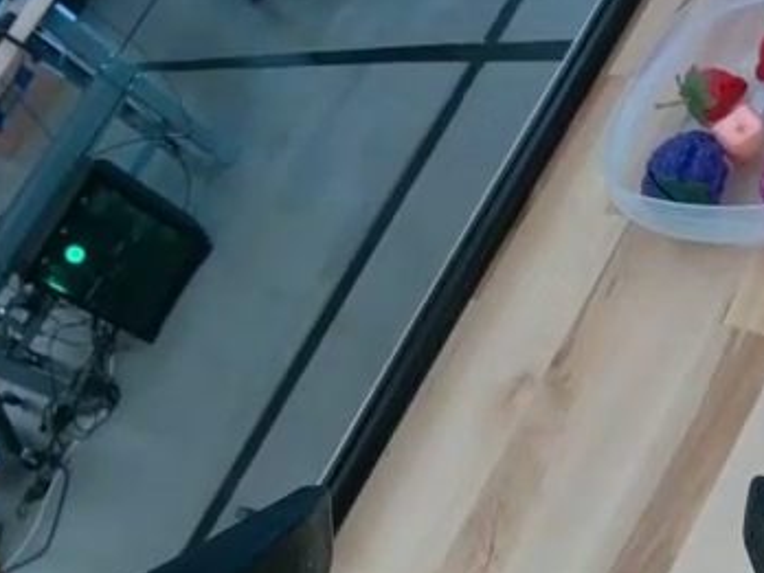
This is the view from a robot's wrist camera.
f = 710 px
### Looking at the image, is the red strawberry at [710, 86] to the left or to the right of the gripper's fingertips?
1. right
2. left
1.

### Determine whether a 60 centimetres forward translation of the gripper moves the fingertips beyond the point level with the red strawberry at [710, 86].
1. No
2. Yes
2.

